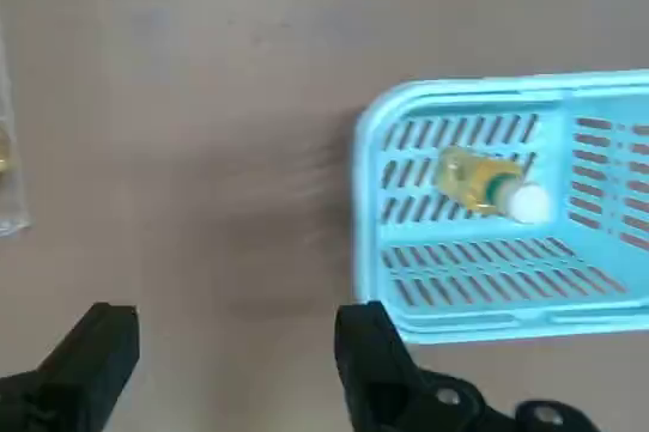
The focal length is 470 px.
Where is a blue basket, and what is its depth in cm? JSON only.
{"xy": [455, 274], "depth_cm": 49.7}
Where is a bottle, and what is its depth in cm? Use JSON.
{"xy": [485, 184], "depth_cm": 46.0}
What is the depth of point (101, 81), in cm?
53.7
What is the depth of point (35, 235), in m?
0.57
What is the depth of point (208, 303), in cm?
59.8
